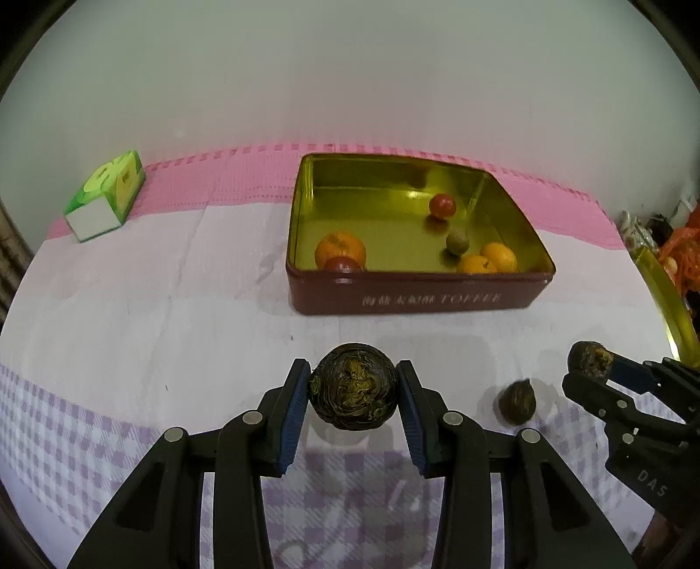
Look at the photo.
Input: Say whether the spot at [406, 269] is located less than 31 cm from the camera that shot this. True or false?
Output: True
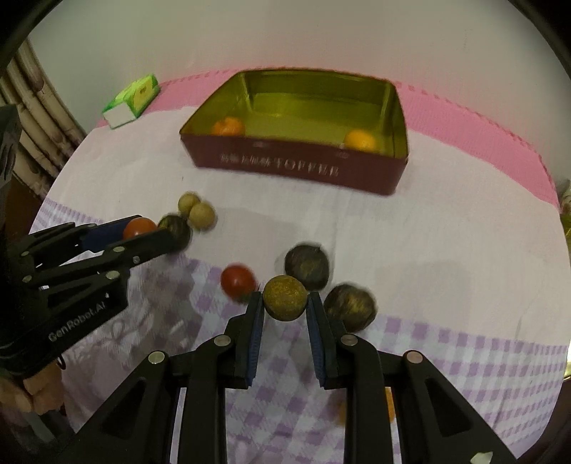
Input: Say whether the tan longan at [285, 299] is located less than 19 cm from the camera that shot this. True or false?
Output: True
